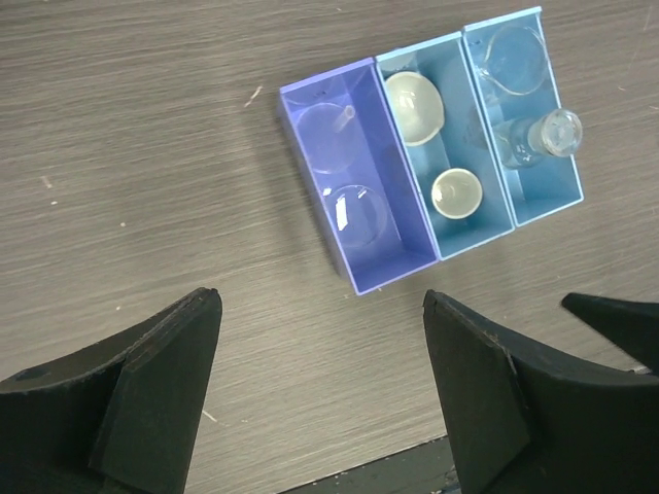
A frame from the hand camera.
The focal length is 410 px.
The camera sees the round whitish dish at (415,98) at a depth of 36.4 centimeters.
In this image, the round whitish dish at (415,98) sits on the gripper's right.
